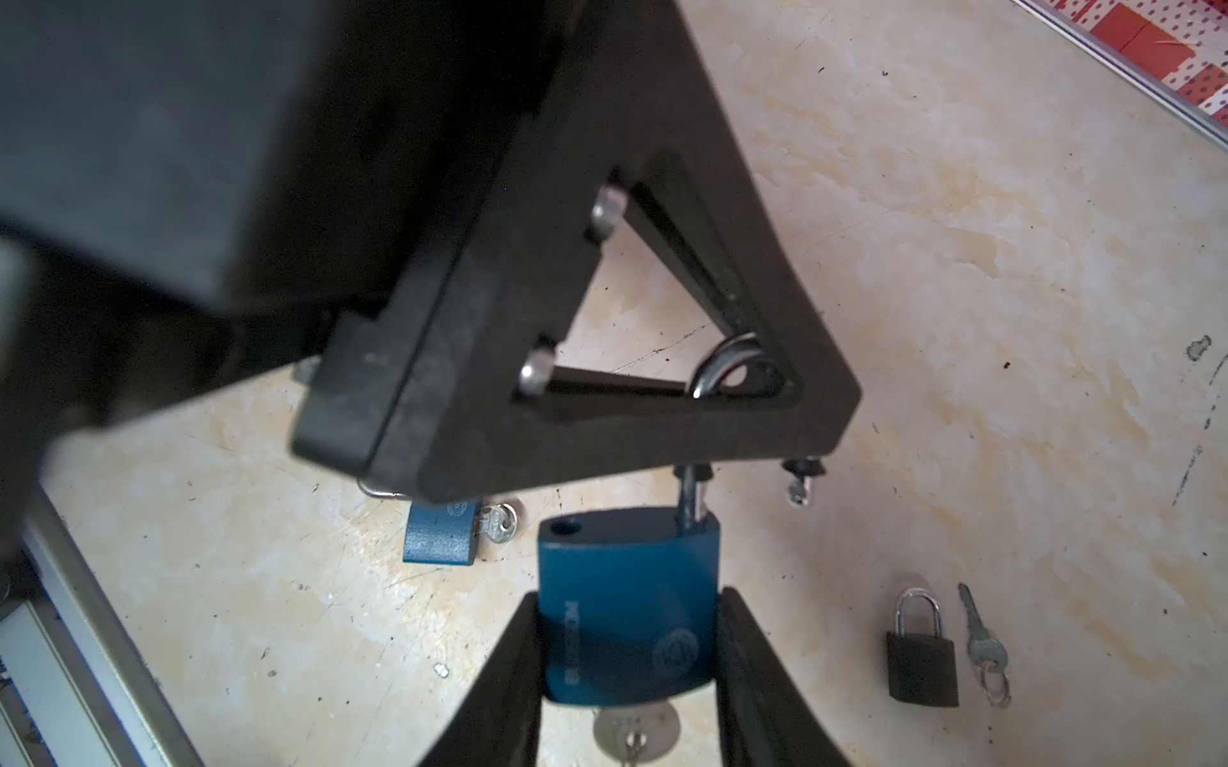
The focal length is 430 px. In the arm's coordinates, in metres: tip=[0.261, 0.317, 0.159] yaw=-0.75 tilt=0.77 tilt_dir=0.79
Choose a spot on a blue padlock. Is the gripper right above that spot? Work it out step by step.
Blue padlock: at (624, 598)
Going straight down, the gripper lands at: (617, 620)
Gap right in the picture ≈ 0.002 m
Gap up in the picture ≈ 0.006 m
Picture right, in the arm's axes = (cos(yaw), sin(yaw)) = (cos(-0.75), sin(-0.75)) = (0.732, -0.682)
Picture up, in the arm's axes = (-sin(yaw), cos(yaw)) = (0.682, 0.732)
Move = gap right · picture right + gap up · picture up = 0.002 · (0.732, -0.682) + 0.006 · (0.682, 0.732) = (0.006, 0.003) m
New position = tip + move = (0.261, 0.317) + (0.006, 0.003) = (0.267, 0.320) m
Length of the move = √(0.006² + 0.003²) = 0.007 m
Lined up (within 0.02 m)? 0.007 < 0.02, so yes
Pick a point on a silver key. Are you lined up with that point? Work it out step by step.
Silver key: at (635, 730)
Going straight down, the gripper lands at: (617, 620)
Gap right in the picture ≈ 0.004 m
Gap up in the picture ≈ -0.019 m
Picture right, in the arm's axes = (cos(yaw), sin(yaw)) = (cos(-0.75), sin(-0.75)) = (0.732, -0.682)
Picture up, in the arm's axes = (-sin(yaw), cos(yaw)) = (0.682, 0.732)
Move = gap right · picture right + gap up · picture up = 0.004 · (0.732, -0.682) + (-0.019) · (0.682, 0.732) = (-0.010, -0.017) m
New position = tip + move = (0.261, 0.317) + (-0.010, -0.017) = (0.251, 0.300) m
Length of the move = √((-0.010)² + (-0.017)²) = 0.01972 m
Lined up (within 0.02 m)? 0.01972 < 0.02, so yes
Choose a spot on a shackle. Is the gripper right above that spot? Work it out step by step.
Shackle: at (728, 365)
Going straight down, the gripper lands at: (617, 620)
Gap right in the picture ≈ 0.020 m
Gap up in the picture ≈ 0.046 m
Picture right, in the arm's axes = (cos(yaw), sin(yaw)) = (cos(-0.75), sin(-0.75)) = (0.732, -0.682)
Picture up, in the arm's axes = (-sin(yaw), cos(yaw)) = (0.682, 0.732)
Move = gap right · picture right + gap up · picture up = 0.020 · (0.732, -0.682) + 0.046 · (0.682, 0.732) = (0.046, 0.020) m
New position = tip + move = (0.261, 0.317) + (0.046, 0.020) = (0.307, 0.337) m
Length of the move = √(0.046² + 0.020²) = 0.050 m
Lined up (within 0.02 m)? 0.050 ≥ 0.02, so no
